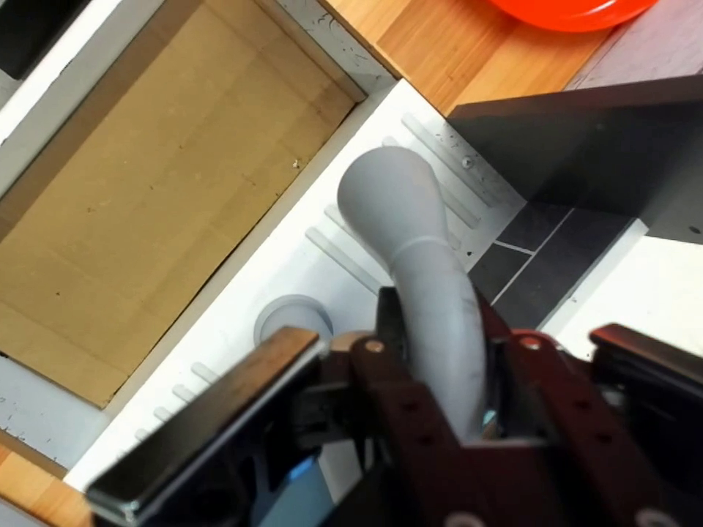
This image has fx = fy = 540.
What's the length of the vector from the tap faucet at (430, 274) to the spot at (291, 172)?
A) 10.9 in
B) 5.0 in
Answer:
A)
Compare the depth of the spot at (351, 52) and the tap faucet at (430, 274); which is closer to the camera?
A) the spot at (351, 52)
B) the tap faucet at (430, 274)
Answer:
B)
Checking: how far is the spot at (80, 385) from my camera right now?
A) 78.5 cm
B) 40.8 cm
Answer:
B)
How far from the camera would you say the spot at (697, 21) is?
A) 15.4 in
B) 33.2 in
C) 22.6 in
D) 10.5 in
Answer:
D)
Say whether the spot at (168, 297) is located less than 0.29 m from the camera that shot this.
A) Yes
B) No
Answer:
B)
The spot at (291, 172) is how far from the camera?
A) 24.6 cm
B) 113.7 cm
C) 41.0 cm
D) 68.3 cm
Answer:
C)
